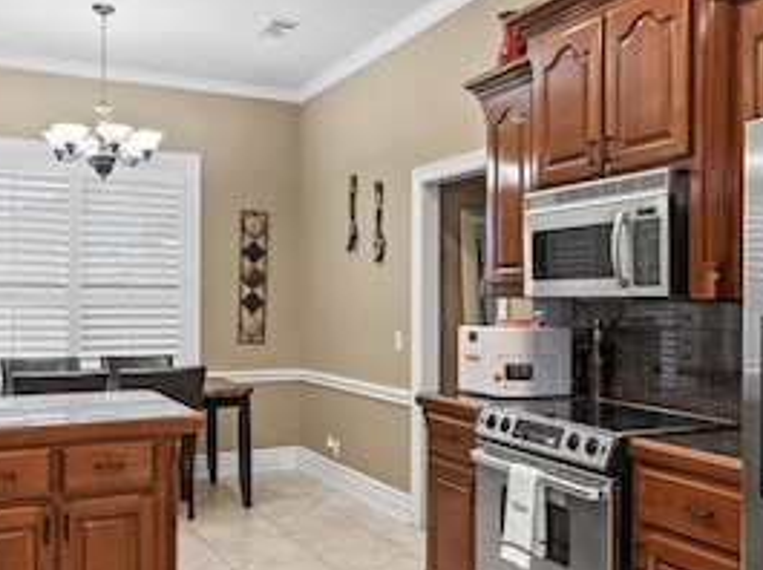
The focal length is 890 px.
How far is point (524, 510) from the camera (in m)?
3.016
